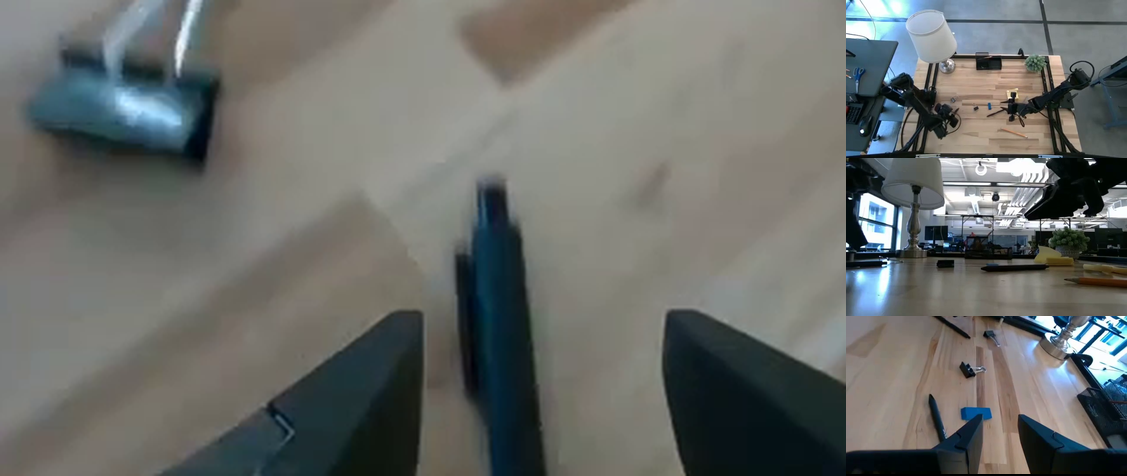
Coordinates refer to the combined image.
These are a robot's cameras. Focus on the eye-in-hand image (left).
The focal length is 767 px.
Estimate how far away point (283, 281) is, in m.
0.163
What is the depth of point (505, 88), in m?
0.183
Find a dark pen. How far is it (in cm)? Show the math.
Position in the image: (496, 385)
Edge pixels: (480, 410), (538, 403)
Size in pixels = √((538 − 480)² + (410 − 403)²) = 58 px
True size ≈ 1.2 cm
Distance from the camera = focal length × true size ÷ size in pixels = 767 × 1.2 ÷ 58 = 15.9 cm
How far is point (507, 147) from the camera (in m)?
0.178
